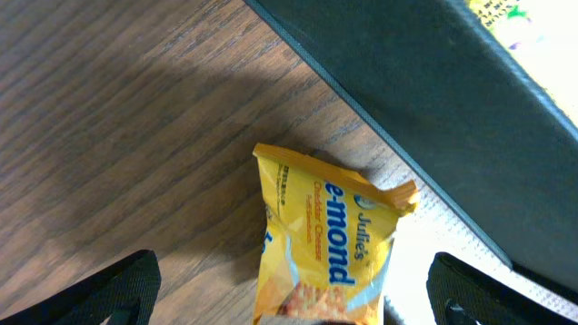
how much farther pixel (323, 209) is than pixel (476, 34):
4.5 centimeters
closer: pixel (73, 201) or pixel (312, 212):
pixel (312, 212)
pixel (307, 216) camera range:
9.6 centimeters
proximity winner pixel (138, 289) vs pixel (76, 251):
pixel (138, 289)
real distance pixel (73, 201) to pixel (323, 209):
10.9 centimeters
